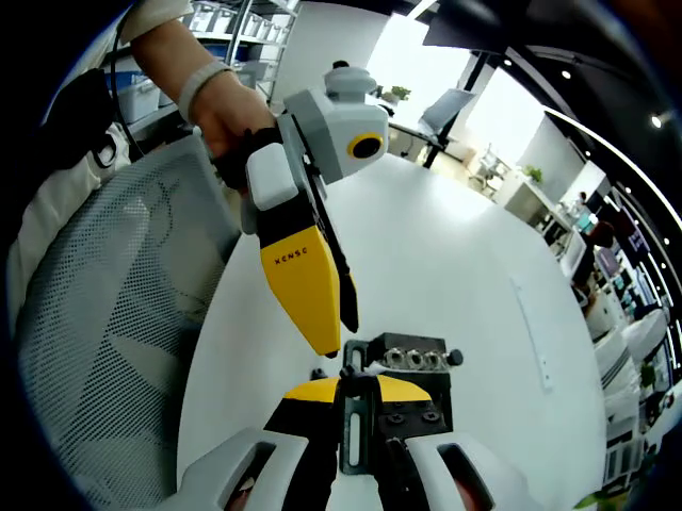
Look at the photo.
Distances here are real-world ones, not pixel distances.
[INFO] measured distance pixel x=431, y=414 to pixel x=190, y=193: 295 millimetres
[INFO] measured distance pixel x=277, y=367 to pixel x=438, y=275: 284 millimetres
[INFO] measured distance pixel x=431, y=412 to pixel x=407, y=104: 3368 millimetres
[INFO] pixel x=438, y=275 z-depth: 360 millimetres
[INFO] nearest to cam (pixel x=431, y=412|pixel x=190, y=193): Pixel x=431, y=412
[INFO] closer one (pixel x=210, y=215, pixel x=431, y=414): Pixel x=431, y=414
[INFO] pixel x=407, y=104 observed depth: 2404 millimetres
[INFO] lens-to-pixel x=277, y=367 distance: 203 millimetres
